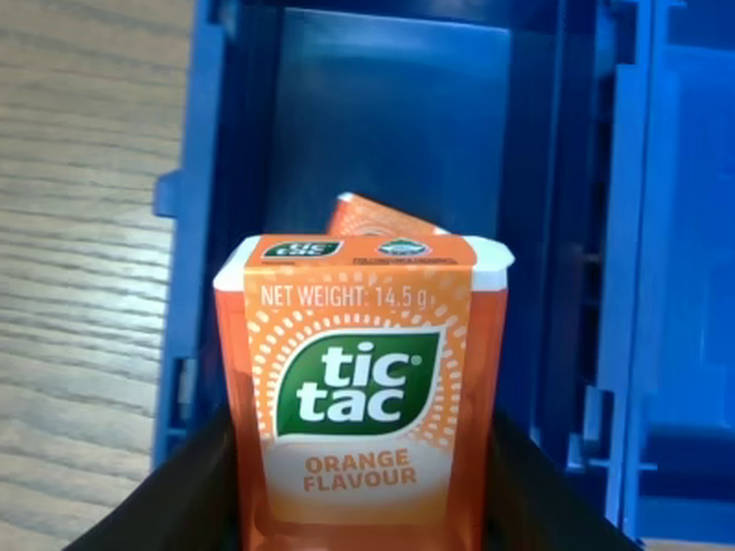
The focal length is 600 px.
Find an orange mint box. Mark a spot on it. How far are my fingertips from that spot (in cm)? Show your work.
Where the fingertips would meet: pixel (351, 442), depth ≈ 9.6 cm
Orange mint box: pixel (360, 314), depth ≈ 7.4 cm
Forward = object depth - fingertip depth = 7.4 - 9.6 = -2.2 cm
Right of the fingertips ≈ 0.1 cm
Down from the fingertips ≈ -2.4 cm
Total distance = sqrt(forward^2 + right^2 + down^2) = sqrt((-2.2)^2 + 0.1^2 + (-2.4)^2) = 3.3 cm
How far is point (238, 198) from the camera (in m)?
0.16
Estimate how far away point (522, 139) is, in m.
0.19
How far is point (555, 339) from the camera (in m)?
0.15
